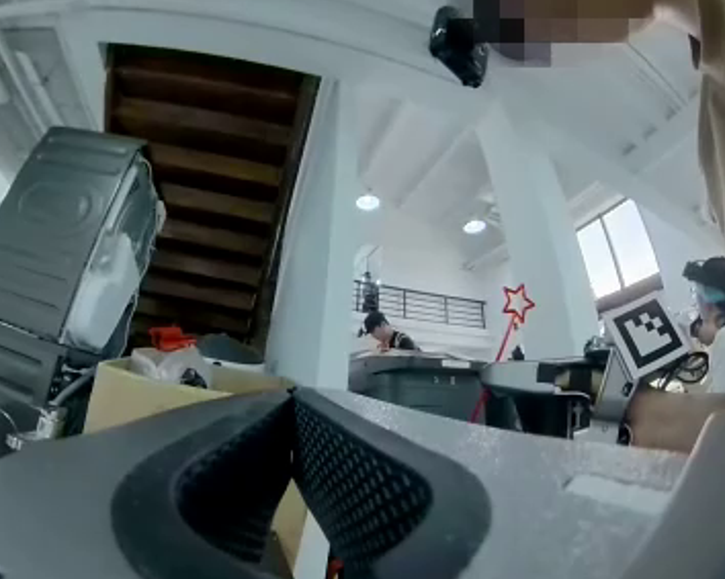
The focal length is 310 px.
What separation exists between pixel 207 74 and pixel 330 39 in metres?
0.774

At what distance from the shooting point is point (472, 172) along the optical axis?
12.412 feet

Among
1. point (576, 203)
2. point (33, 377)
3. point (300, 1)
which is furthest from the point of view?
point (576, 203)

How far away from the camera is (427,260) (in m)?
5.812

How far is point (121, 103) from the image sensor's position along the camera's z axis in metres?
1.321

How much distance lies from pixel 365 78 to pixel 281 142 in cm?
63.3

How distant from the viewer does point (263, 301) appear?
2.358m

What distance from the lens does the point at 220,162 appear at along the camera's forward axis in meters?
1.715

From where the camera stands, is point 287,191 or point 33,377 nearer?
point 33,377

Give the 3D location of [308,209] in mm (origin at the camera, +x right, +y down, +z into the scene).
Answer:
(-282, -422, 1586)

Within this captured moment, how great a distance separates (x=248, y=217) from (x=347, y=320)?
1280 mm

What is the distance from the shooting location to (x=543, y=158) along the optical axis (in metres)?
1.426

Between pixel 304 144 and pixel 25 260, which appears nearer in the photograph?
pixel 25 260

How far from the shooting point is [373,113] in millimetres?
2971

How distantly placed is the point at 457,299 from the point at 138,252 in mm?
5615

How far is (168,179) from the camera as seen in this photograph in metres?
1.746

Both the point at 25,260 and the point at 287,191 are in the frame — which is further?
the point at 287,191

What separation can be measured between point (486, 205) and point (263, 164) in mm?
3639

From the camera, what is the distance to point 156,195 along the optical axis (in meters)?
1.207

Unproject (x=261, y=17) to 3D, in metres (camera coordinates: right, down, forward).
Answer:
(-0.422, -1.266, 1.043)

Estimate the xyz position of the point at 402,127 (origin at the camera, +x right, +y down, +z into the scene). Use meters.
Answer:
(0.497, -1.753, 3.147)

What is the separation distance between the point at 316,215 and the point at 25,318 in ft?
3.991

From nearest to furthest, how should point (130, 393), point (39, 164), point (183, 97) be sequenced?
point (130, 393), point (39, 164), point (183, 97)
